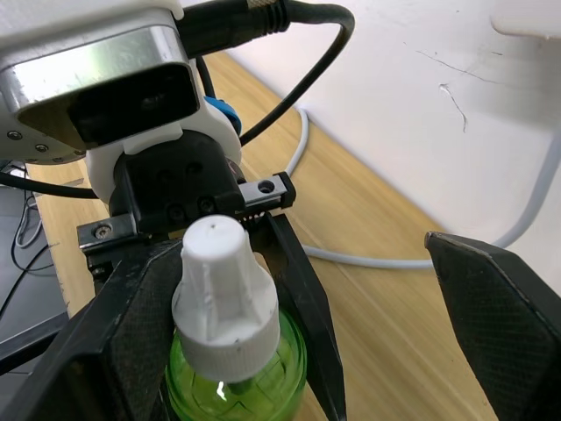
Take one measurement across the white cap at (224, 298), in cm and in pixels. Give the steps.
True size ≈ 2.4 cm
Opposite edges: (173, 302), (276, 295)
Apparent size = √((276 − 173)² + (302 − 295)²) = 103 px
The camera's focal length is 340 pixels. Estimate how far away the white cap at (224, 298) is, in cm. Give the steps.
Depth = focal length × true size / apparent size = 340 × 2.4 / 103 = 7.9 cm
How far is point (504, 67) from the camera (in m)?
0.208
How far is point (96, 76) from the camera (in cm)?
7.1
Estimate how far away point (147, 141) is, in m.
0.124
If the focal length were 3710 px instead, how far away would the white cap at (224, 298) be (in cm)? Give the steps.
Depth = focal length × true size / apparent size = 3710 × 2.4 / 103 = 86.4 cm
